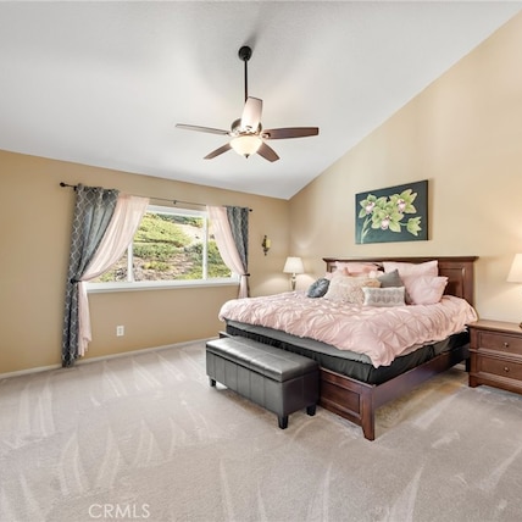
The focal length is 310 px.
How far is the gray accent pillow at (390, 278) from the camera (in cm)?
369.9
